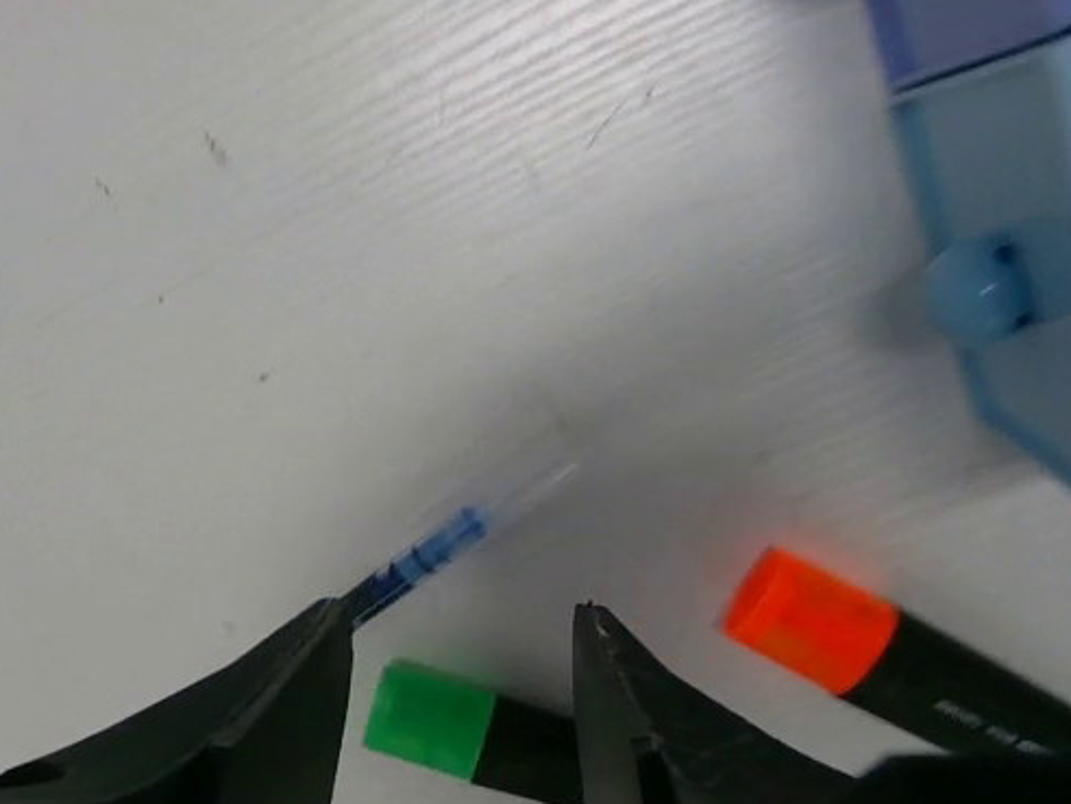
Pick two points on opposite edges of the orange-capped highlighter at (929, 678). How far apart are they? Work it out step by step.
True size ≈ 2.5 cm
Opposite edges: (903, 726), (952, 638)
Size in the image = sqrt((952 - 903)^2 + (726 - 638)^2) = 101 px
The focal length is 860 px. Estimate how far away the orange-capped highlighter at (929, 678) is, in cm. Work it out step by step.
Depth = focal length * true size / size in the image = 860 * 2.5 / 101 = 21.3 cm
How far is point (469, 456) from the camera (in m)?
0.21
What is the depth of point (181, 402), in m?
0.22
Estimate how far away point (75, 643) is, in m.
0.26
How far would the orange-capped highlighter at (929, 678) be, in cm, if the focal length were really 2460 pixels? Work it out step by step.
Depth = focal length * true size / size in the image = 2460 * 2.5 / 101 = 60.9 cm
